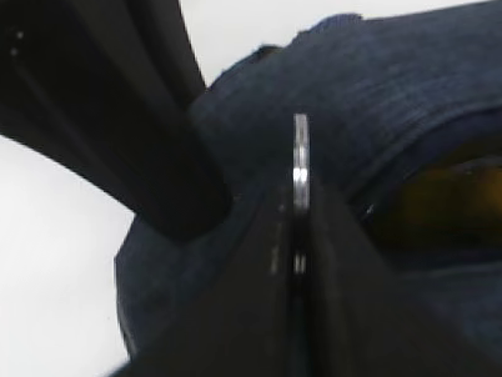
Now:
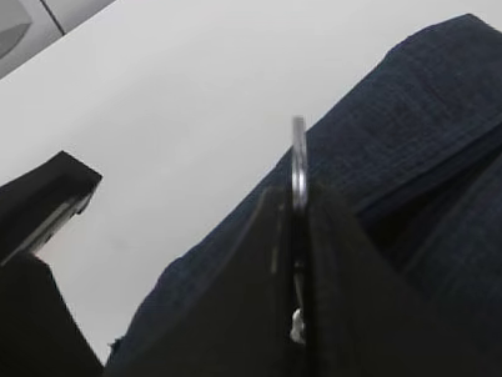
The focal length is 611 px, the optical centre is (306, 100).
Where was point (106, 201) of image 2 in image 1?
hidden
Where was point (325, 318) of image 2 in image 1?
on the gripper
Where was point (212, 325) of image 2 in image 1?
on the gripper
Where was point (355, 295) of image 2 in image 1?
on the gripper
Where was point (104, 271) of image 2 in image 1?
hidden
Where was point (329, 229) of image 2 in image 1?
on the gripper
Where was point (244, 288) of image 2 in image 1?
on the gripper
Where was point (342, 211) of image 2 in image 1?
on the gripper
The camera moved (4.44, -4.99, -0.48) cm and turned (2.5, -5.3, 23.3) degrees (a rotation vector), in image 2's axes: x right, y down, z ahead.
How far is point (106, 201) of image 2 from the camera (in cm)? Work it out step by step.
Match in image 1: hidden, so can't triangulate
Estimated depth ≈ 53.8 cm
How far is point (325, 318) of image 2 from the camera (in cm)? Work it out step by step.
Match in image 1: it moves with the camera, so can't triangulate
Estimated depth ≈ 7.5 cm
